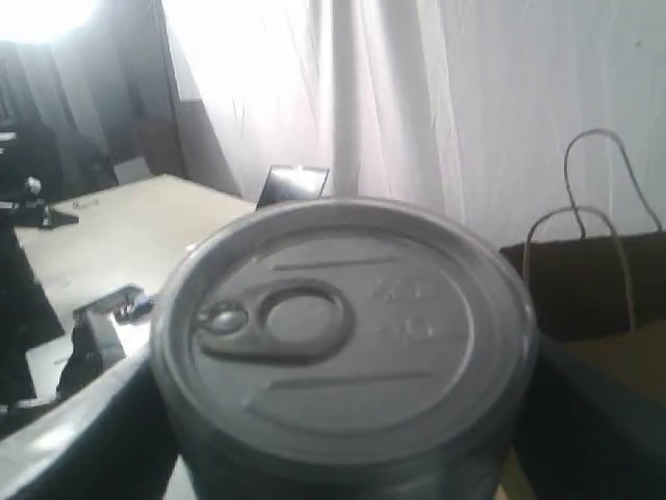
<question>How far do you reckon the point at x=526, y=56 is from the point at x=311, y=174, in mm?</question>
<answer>718 millimeters</answer>
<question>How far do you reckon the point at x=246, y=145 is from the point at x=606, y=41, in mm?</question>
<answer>1459 millimeters</answer>
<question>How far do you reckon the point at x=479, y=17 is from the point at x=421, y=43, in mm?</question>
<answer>161 millimeters</answer>
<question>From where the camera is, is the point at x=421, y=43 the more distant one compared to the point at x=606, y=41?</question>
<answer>yes</answer>
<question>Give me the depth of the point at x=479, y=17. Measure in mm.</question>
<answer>941 millimeters</answer>
